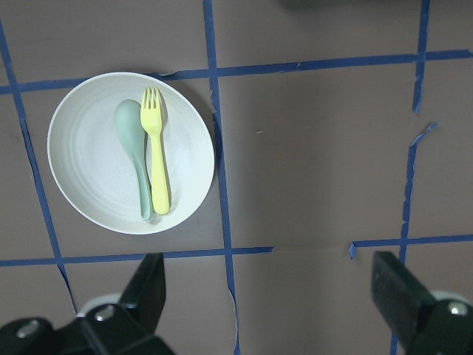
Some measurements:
### What lateral offset do the fingertips have to make up to be aligned with the grey-green spoon near [130, 131]? Use a full sentence.
The horizontal offset in the image from the tool tip to the grey-green spoon near [130, 131] is 15.0 centimeters to the left.

### What lateral offset do the fingertips have to make up to be aligned with the plate near [92, 170]? Use a full sentence.
The horizontal offset in the image from the tool tip to the plate near [92, 170] is 20.7 centimeters to the left.

### Up or down in my own frame, to aim at the grey-green spoon near [130, 131]? Use a full sentence.
As shown by the wrist cam, the gripper reaches the grey-green spoon near [130, 131] in aim by moving up.

### What's the remaining forward stroke to the plate near [92, 170]? Use a full sentence.
The forward offset of the plate near [92, 170] from the gripper's fingertips along the tool axis is 27.7 centimeters.

### How deep is the grey-green spoon near [130, 131] relative to the fingertips, in the gripper's pointing direction? Use a full sentence.
The approach depth from the fingertips to the grey-green spoon near [130, 131] is about 26.1 centimeters.

